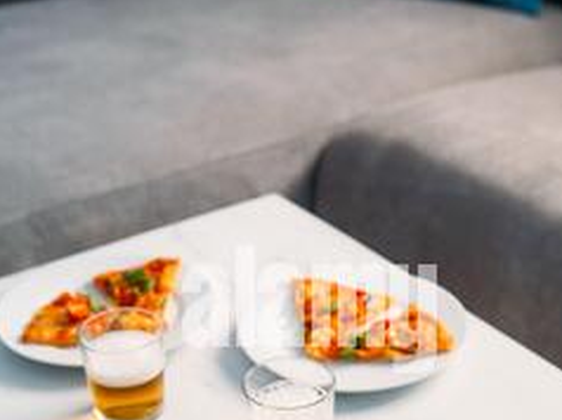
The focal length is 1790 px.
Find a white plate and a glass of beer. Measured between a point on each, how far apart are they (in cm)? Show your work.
White plate: at (350, 376), depth ≈ 168.1 cm
Glass of beer: at (289, 418), depth ≈ 153.3 cm
Gap in the image plane ≈ 6.5 cm
Depth gap = 168.1 - 153.3 = 14.8 cm
Distance = √(gap in the image plane² + depth gap²) = √(6.5² + 14.8²) = 16.2 cm
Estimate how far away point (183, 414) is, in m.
1.651
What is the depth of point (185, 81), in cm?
241.2
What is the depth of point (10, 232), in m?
2.148
